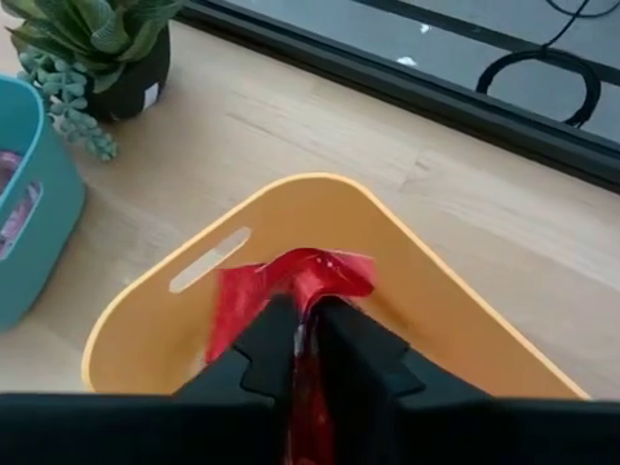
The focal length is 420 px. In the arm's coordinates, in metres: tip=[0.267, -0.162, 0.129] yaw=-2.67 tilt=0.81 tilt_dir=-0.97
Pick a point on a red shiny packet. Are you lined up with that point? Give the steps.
Red shiny packet: at (311, 273)
Where the gripper would land if lowered vertically: (321, 373)
Gap right in the image ≈ 0.001 m
Gap up in the image ≈ 0.007 m
Image right, in the arm's axes = (cos(yaw), sin(yaw)) = (cos(-2.67), sin(-2.67)) = (-0.891, -0.454)
Image up, in the arm's axes = (-sin(yaw), cos(yaw)) = (0.454, -0.891)
Move = gap right × image right + gap up × image up = 0.001 × (-0.891, -0.454) + 0.007 × (0.454, -0.891) = (0.002, -0.007) m
Target = tip + move = (0.267, -0.162) + (0.002, -0.007) = (0.269, -0.169) m
Length of the move = √(0.002² + (-0.007)²) = 0.007 m
Lined up (within 0.02 m)? 0.007 < 0.02, so yes
